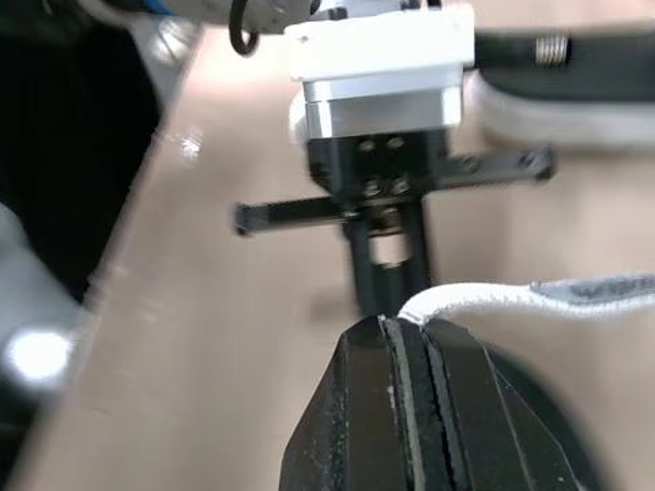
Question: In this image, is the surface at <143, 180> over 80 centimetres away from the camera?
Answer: No.

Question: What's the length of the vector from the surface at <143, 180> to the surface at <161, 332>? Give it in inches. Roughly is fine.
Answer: Approximately 5 inches.

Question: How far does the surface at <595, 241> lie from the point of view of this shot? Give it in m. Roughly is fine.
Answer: Approximately 0.25 metres.

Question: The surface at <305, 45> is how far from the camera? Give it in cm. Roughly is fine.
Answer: Approximately 15 centimetres.

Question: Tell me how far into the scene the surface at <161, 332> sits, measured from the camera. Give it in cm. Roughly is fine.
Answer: Approximately 26 centimetres.

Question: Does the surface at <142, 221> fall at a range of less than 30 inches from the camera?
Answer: Yes.

